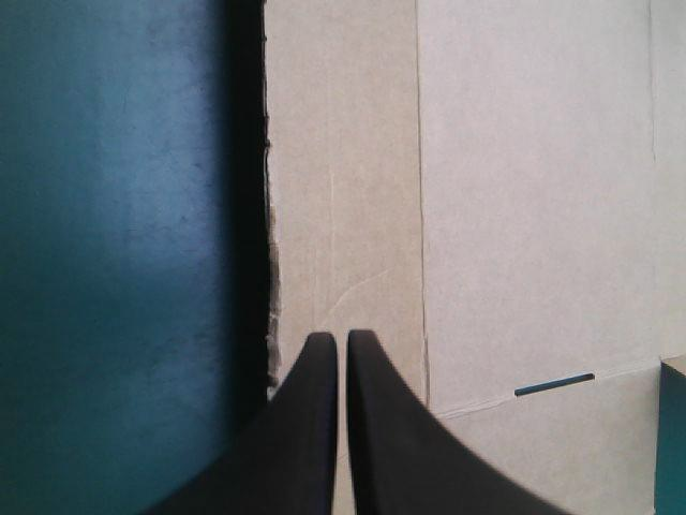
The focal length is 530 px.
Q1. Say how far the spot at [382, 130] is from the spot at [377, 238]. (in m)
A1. 0.06 metres

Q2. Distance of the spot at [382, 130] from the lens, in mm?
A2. 269 millimetres

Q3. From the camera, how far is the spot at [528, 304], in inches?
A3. 12 inches

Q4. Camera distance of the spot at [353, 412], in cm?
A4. 10 centimetres

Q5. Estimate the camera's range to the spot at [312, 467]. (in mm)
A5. 68 millimetres

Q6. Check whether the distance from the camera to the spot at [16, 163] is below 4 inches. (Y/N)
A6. N

